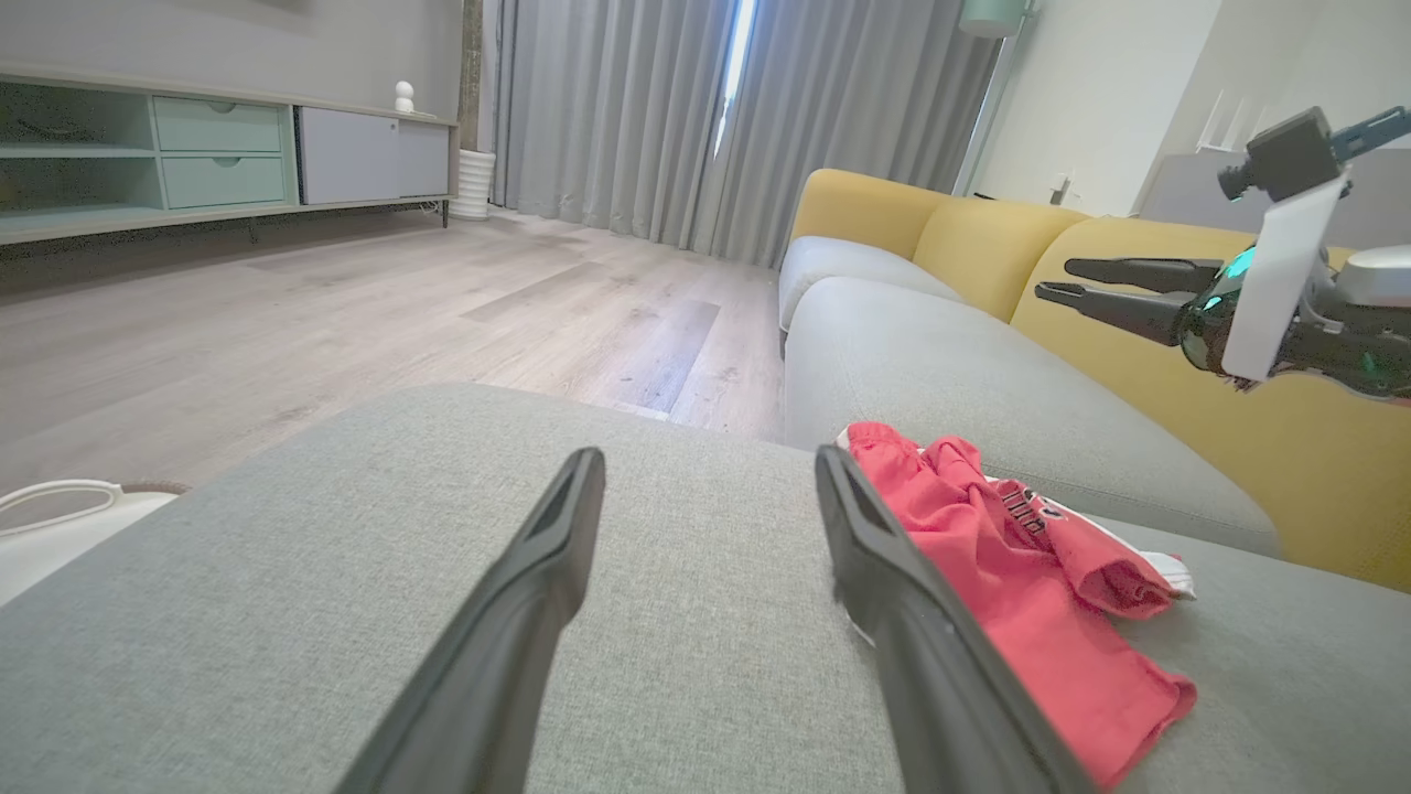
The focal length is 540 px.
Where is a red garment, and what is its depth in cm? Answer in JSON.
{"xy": [1036, 569], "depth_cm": 29.7}
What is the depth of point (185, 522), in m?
0.27
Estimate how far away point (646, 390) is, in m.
1.40
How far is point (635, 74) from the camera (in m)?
3.23
